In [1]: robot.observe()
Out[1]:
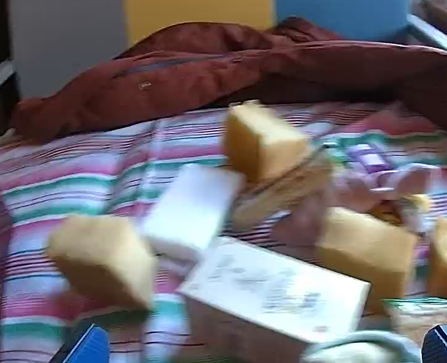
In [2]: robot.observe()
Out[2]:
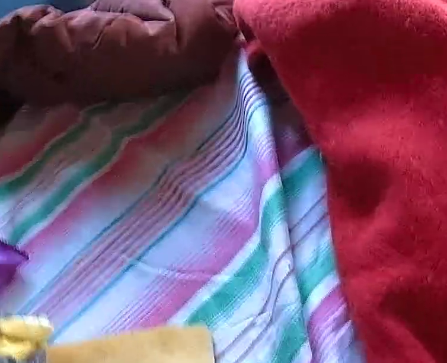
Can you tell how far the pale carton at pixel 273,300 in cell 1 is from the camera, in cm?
19.6

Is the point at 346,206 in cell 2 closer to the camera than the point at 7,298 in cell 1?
Yes.

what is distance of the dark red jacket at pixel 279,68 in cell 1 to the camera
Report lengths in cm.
45.7

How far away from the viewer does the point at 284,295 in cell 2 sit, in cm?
15.1

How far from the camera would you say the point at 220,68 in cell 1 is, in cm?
46.7

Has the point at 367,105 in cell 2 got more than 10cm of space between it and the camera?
Yes.

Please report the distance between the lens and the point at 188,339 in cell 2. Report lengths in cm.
13.9

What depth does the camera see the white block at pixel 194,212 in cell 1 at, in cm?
29.7

